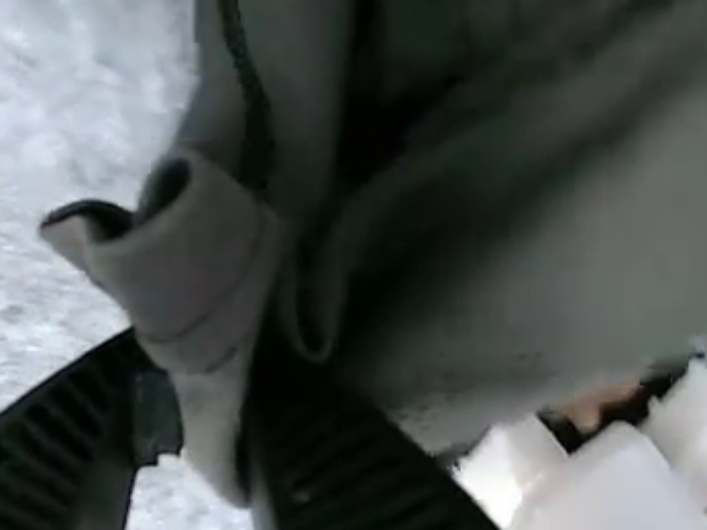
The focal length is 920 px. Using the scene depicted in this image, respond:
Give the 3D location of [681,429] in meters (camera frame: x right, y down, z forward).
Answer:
(0.081, 0.041, 0.251)

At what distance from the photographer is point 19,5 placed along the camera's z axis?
131 mm

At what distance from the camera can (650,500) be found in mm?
230

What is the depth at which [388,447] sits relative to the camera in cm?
10.5

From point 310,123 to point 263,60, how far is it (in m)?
0.012

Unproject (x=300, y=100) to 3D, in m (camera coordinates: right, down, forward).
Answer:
(-0.008, -0.024, 0.133)

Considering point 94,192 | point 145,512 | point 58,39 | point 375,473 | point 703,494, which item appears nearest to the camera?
point 375,473

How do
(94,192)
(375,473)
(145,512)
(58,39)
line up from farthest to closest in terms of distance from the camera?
(145,512) → (94,192) → (58,39) → (375,473)

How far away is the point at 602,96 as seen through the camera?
0.159m

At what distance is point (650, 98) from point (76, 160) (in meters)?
0.096

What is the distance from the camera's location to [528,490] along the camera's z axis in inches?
9.73

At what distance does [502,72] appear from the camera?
0.157 meters

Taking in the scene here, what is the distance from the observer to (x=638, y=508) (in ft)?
0.756

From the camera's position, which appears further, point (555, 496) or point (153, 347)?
point (555, 496)

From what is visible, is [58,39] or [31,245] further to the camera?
[31,245]

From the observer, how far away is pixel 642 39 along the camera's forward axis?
0.516ft

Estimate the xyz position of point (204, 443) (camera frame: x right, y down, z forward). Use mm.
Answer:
(-19, 23, 118)

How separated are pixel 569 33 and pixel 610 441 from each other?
0.118 metres

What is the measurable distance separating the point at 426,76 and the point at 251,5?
1.51 inches

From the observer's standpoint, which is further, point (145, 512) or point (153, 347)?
point (145, 512)

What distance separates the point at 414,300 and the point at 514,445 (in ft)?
0.363

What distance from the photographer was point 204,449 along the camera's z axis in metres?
0.119
